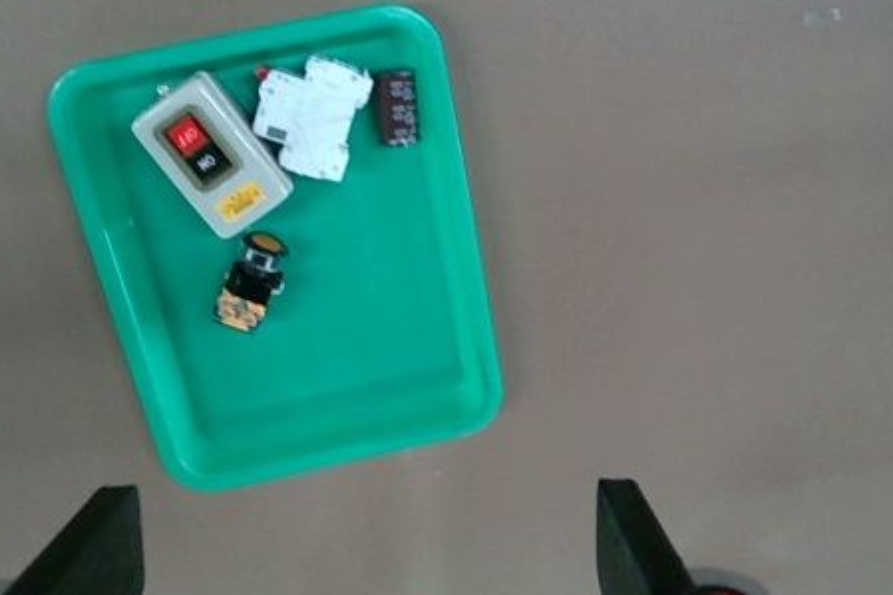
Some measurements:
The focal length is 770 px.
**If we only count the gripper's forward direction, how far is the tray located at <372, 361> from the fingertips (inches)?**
17.2 in

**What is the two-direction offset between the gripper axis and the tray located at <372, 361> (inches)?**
left 1.1 in / down 3.9 in

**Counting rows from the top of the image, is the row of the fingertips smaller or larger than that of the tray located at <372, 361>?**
larger

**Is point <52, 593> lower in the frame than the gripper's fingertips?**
yes

